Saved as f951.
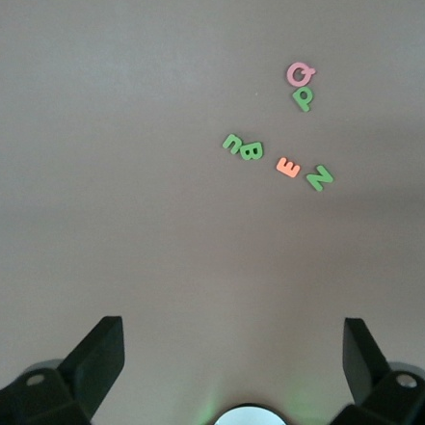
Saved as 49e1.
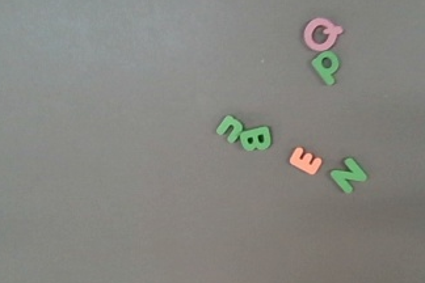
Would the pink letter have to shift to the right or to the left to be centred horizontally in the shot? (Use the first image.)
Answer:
Left
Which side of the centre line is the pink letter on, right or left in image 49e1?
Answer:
Right
